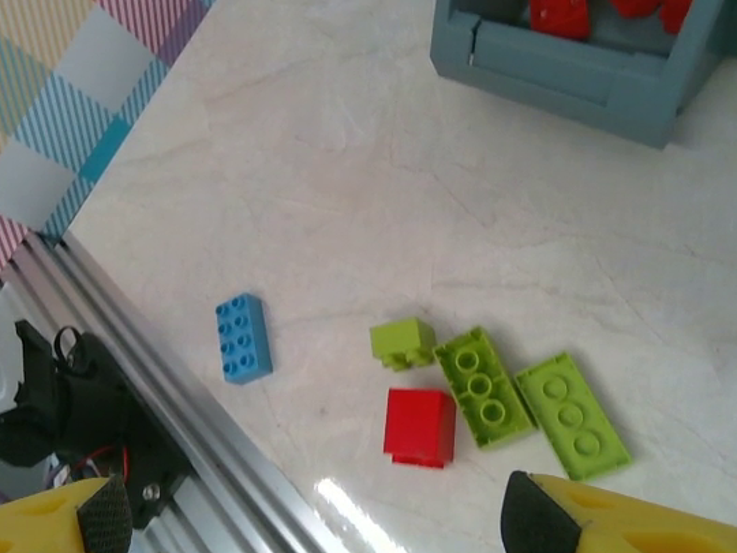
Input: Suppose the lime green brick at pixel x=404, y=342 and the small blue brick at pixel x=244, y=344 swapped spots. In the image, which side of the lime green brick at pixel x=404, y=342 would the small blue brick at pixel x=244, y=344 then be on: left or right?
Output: Right.
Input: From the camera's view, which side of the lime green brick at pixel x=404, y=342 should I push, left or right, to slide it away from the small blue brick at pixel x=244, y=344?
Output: Left.
